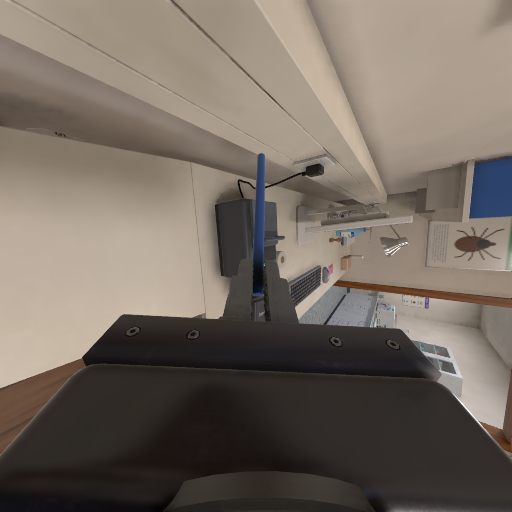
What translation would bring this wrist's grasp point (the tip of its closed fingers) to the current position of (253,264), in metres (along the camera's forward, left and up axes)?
(-0.009, 0.004, 0.005)

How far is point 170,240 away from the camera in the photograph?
411 millimetres

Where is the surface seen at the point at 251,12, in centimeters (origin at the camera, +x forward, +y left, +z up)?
(14.7, 0.3, 18.6)

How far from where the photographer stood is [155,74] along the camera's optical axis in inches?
7.82

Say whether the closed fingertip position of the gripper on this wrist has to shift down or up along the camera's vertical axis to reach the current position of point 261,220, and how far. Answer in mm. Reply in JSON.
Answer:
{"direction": "up", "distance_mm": 46}

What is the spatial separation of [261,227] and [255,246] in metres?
0.02

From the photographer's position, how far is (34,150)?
253 millimetres

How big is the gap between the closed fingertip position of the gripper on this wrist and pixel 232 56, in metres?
0.20

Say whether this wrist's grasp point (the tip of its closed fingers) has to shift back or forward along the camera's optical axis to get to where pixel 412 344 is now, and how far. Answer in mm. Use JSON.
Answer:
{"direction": "back", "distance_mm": 94}

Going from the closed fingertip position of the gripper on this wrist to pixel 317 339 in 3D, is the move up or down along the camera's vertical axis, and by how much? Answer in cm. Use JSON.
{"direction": "down", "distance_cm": 1.8}

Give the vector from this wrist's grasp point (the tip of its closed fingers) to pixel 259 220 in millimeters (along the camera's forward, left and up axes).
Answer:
(22, -2, 46)

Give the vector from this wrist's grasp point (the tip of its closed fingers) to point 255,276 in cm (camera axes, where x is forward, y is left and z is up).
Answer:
(-0.4, 0.2, -0.5)

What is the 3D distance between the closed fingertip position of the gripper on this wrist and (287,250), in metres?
0.71

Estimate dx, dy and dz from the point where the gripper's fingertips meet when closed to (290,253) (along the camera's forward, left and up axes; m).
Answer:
(0.719, -0.157, 0.023)

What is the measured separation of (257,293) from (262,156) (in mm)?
168

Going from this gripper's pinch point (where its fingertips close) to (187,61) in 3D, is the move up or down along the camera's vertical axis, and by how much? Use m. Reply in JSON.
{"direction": "up", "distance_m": 0.200}

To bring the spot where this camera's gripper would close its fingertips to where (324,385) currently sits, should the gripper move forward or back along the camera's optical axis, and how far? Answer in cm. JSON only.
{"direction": "back", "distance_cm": 11.0}

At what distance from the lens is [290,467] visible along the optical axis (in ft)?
0.12

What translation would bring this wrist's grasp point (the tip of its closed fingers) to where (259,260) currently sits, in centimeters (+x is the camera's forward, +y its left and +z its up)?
(0.3, -0.1, 0.8)
